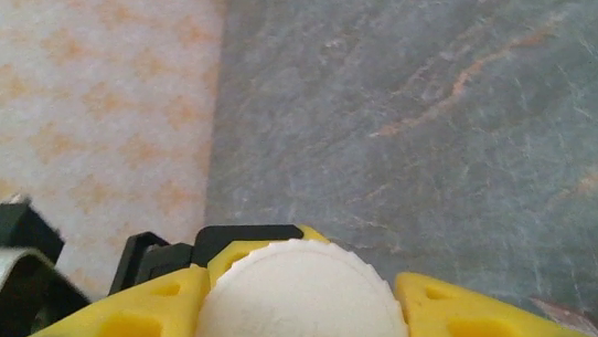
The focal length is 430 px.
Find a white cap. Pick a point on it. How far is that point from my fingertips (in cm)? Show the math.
Where the fingertips would meet: at (310, 293), depth: about 9.3 cm
White cap: at (300, 323), depth: about 7.6 cm
Forward = object depth - fingertip depth = 7.6 - 9.3 = -1.7 cm
Right of the fingertips: about -0.2 cm
Down from the fingertips: about -0.1 cm
Distance = sqrt(forward^2 + right^2 + down^2) = sqrt((-1.7)^2 + (-0.2)^2 + (-0.1)^2) = 1.7 cm
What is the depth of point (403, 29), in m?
0.380
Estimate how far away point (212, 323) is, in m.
0.075
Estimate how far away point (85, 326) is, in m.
0.067
